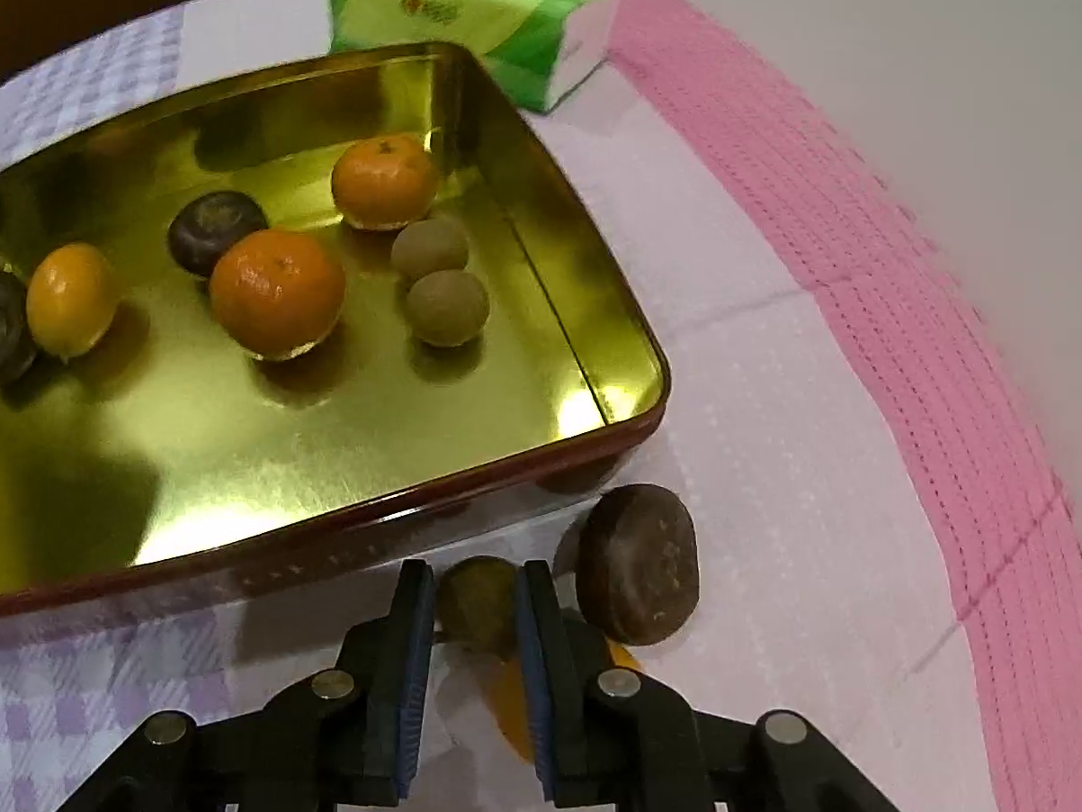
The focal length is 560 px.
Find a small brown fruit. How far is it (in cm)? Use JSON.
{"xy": [476, 601], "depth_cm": 12.7}
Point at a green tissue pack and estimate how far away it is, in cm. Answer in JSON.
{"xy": [478, 14], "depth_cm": 19.9}
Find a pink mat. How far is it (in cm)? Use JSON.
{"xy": [883, 257], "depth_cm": 22.1}
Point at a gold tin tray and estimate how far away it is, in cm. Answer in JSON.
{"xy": [550, 446], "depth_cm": 11.4}
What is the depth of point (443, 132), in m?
0.214
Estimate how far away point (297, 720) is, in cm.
6.7
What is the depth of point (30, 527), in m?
0.141
